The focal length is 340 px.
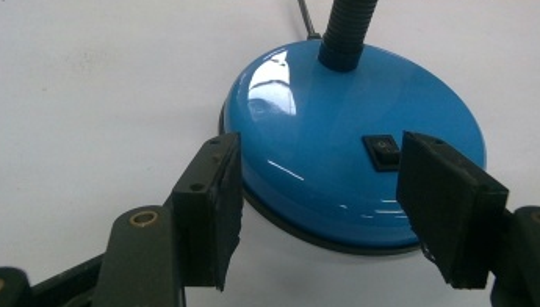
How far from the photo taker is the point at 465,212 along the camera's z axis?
7.3cm

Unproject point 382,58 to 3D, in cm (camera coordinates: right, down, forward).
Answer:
(6.9, -5.8, 20.5)

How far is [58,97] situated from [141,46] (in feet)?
0.22

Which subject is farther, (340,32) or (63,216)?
(340,32)

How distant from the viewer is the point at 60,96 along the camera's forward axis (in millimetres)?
193

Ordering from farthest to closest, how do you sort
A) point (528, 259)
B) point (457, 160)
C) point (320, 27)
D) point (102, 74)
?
point (320, 27), point (102, 74), point (457, 160), point (528, 259)

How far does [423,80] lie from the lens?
19.4cm

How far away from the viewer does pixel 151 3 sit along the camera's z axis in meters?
0.28

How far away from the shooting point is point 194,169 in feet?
0.27

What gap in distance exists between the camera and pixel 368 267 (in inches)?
5.54

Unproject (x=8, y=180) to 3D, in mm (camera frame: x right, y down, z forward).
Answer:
(-115, 12, 154)

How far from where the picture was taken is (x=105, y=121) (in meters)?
0.18

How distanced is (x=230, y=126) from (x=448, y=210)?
10.7 centimetres

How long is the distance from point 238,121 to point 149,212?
0.10 m

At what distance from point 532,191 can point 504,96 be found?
0.294 ft

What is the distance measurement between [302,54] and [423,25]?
0.525 feet

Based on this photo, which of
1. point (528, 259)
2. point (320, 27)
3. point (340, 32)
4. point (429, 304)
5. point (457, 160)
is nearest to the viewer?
point (528, 259)

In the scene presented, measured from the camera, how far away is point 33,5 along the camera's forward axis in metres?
0.26

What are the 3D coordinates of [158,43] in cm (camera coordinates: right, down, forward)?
(-7.7, -7.6, 23.8)

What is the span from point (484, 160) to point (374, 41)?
0.470 feet

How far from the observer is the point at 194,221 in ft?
0.23

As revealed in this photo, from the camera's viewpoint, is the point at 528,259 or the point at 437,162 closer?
the point at 528,259
